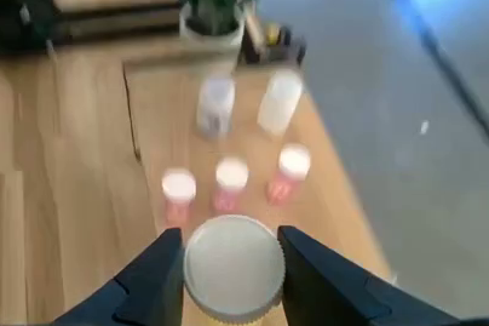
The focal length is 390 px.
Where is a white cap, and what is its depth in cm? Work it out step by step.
Location: (233, 261)
Opposite edges: (234, 216), (234, 324)
Span in pixels = 324 − 216 = 108 px
Physical span ≈ 2.6 cm
Depth = focal length × physical span / span in pixels = 390 × 2.6 / 108 = 9.4 cm
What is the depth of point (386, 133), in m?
1.671
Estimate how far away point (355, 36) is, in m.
1.940
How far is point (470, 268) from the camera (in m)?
1.412
